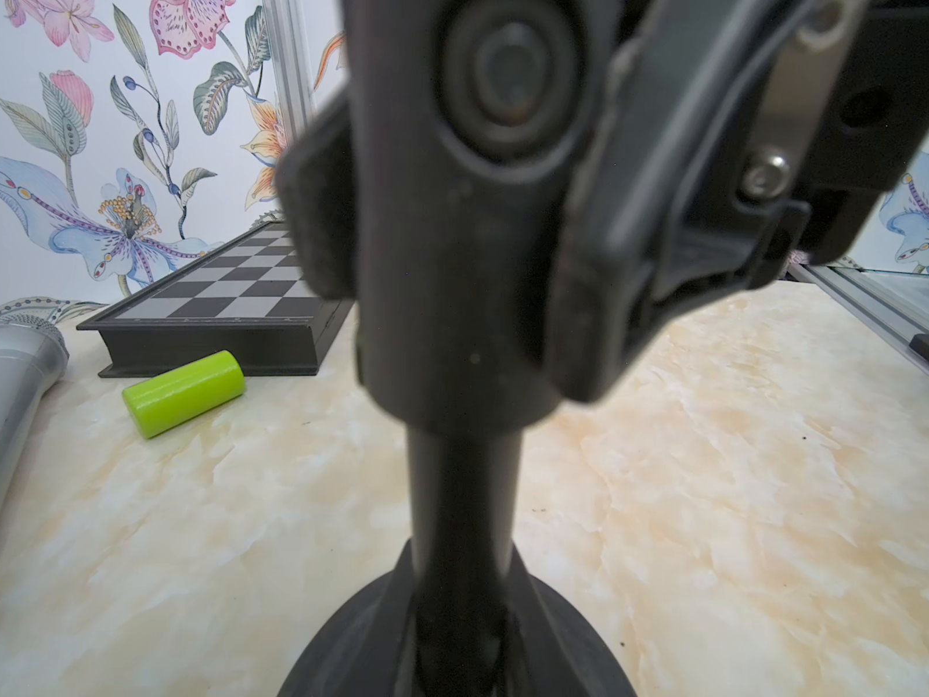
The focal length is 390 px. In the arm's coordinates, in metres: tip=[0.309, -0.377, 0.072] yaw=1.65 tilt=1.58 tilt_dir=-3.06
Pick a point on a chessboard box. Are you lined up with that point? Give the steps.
Chessboard box: at (223, 302)
Spot straight below the gripper: below the image
Error right in the image ≈ -0.185 m
Error up in the image ≈ 0.222 m
Image right, in the arm's axes = (cos(yaw), sin(yaw)) = (cos(1.65), sin(1.65)) = (-0.079, 0.997)
Image up, in the arm's axes = (-sin(yaw), cos(yaw)) = (-0.997, -0.079)
Move = error right * image right + error up * image up = -0.185 * (-0.079, 0.997) + 0.222 * (-0.997, -0.079) = (-0.207, -0.202) m
New position = tip + move = (0.309, -0.377) + (-0.207, -0.202) = (0.102, -0.579) m
Distance to move = sqrt((-0.207)^2 + (-0.202)^2) = 0.289 m
Lined up (within 0.02 m)? 0.289 >= 0.02, so no
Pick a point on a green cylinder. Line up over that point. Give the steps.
Green cylinder: at (184, 392)
Spot straight below the gripper: below the image
Error right in the image ≈ -0.164 m
Error up in the image ≈ 0.131 m
Image right, in the arm's axes = (cos(yaw), sin(yaw)) = (cos(1.65), sin(1.65)) = (-0.079, 0.997)
Image up, in the arm's axes = (-sin(yaw), cos(yaw)) = (-0.997, -0.079)
Move = error right * image right + error up * image up = -0.164 * (-0.079, 0.997) + 0.131 * (-0.997, -0.079) = (-0.118, -0.174) m
New position = tip + move = (0.309, -0.377) + (-0.118, -0.174) = (0.191, -0.551) m
Distance to move = sqrt((-0.118)^2 + (-0.174)^2) = 0.210 m
Lined up before the move (within 0.02 m)? 0.210 >= 0.02, so no
